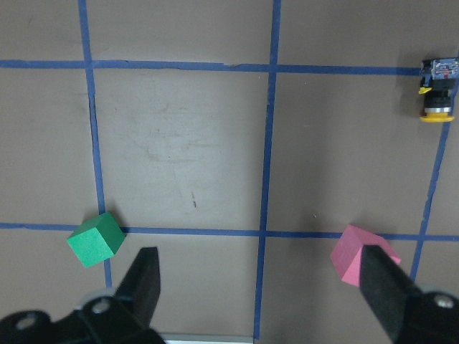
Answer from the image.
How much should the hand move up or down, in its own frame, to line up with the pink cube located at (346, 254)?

In gripper coordinates, the vertical correction needed to align with the pink cube located at (346, 254) is 14.0 cm down.

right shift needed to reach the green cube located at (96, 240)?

no

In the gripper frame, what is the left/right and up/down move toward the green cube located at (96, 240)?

Move 20.4 cm to the left and 11.3 cm down.

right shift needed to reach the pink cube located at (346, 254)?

yes

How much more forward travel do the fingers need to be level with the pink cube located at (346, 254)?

It's 29.0 cm.

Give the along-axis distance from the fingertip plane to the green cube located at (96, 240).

Approximately 26.9 cm.

